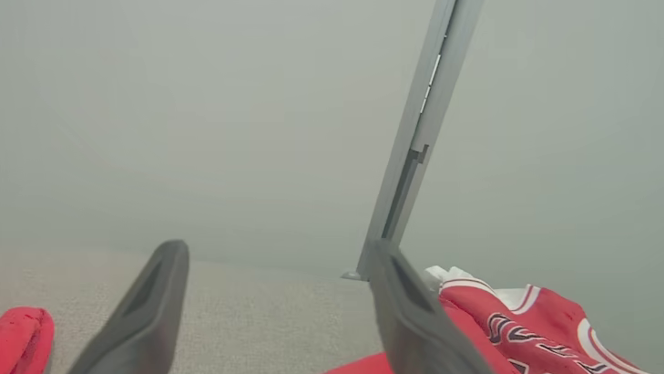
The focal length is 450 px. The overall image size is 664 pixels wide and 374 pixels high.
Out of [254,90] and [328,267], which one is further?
[328,267]

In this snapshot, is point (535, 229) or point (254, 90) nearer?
point (254, 90)

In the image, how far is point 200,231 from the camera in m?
0.79

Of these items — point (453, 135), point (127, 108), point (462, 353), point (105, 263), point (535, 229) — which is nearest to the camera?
point (462, 353)

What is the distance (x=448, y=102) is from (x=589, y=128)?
269 mm

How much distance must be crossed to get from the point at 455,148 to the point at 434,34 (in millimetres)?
197

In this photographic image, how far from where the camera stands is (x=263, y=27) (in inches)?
27.91

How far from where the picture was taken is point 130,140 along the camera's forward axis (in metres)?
0.72

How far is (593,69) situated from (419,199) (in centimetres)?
36.3

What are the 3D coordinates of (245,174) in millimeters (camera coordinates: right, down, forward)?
(-150, -21, 770)

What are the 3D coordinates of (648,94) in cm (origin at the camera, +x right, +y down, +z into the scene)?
(55.5, -16.2, 84.8)

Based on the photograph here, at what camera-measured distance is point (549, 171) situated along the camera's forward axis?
86.6cm

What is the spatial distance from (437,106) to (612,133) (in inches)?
13.15

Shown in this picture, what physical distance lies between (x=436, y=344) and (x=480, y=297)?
450 millimetres

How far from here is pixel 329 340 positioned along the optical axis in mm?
384

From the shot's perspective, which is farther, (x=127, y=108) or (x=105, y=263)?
(x=127, y=108)

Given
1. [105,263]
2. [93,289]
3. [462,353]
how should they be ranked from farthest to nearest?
[105,263] → [93,289] → [462,353]

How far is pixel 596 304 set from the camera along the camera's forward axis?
96.7cm

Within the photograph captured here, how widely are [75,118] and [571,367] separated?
2.414 ft

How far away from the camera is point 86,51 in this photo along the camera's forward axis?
672mm

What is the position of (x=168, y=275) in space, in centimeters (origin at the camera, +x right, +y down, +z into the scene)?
(-3.3, 1.8, 8.6)

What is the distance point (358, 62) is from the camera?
74.9cm

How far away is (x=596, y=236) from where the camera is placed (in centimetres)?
92.4
